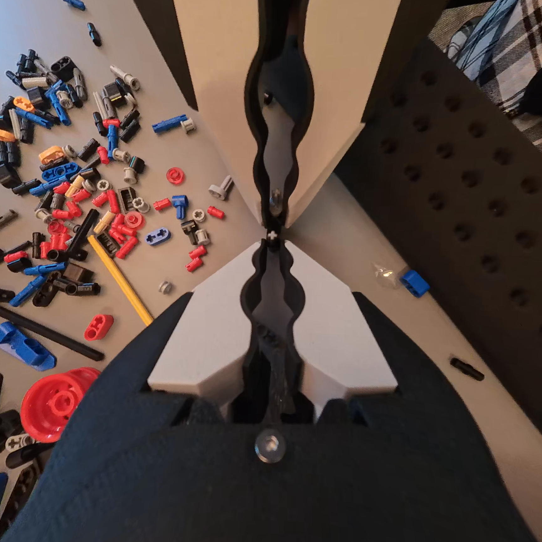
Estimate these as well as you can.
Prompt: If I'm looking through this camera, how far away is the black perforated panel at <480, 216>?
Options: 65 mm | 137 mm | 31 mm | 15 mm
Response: 137 mm

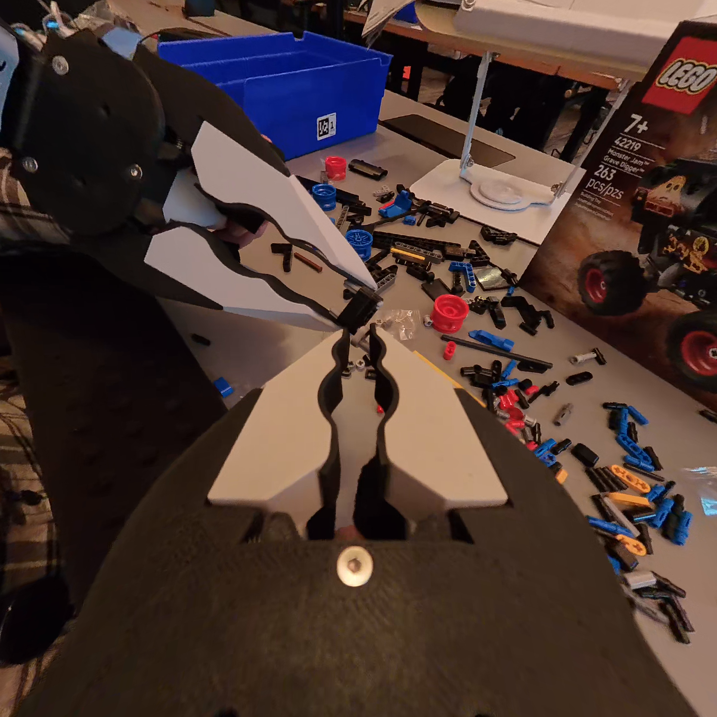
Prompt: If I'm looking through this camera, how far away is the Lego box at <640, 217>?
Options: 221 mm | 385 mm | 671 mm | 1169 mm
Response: 221 mm

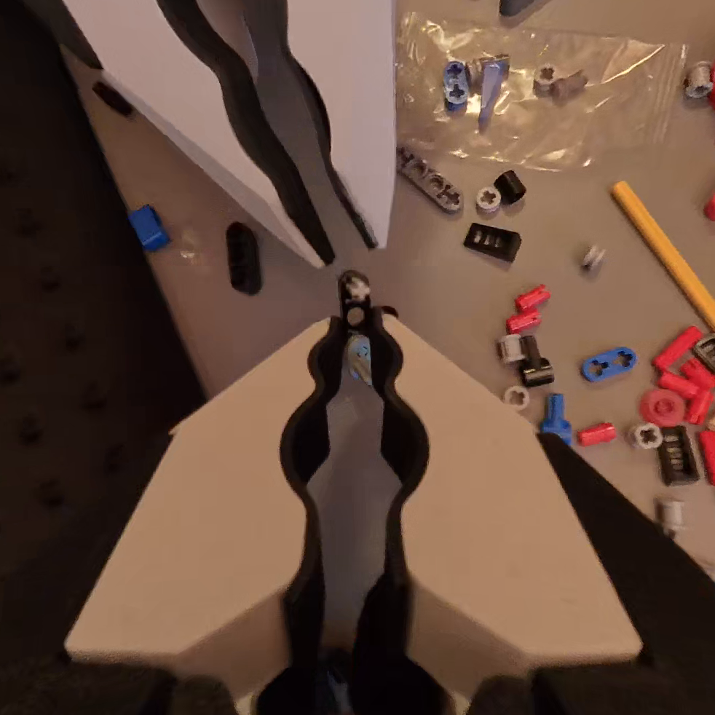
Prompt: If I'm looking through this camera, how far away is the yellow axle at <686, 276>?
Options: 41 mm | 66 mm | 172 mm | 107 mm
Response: 172 mm

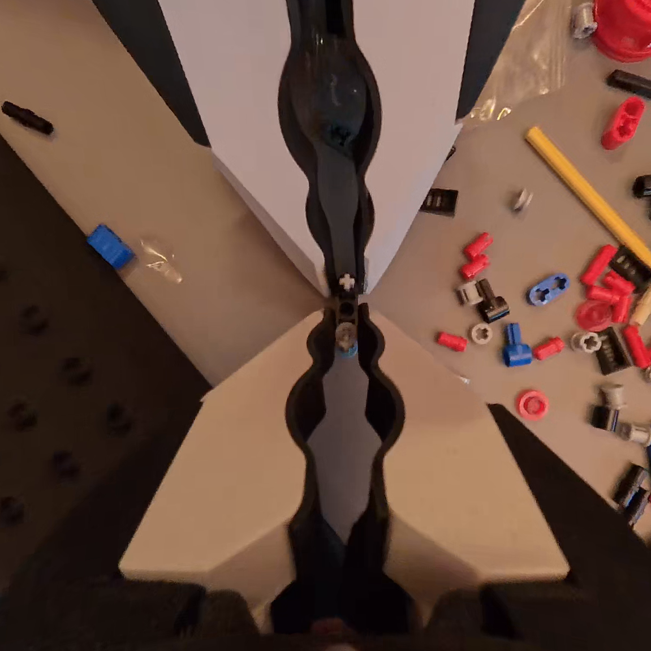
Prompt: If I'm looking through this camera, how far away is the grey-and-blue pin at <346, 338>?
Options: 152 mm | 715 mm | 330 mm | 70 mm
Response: 152 mm

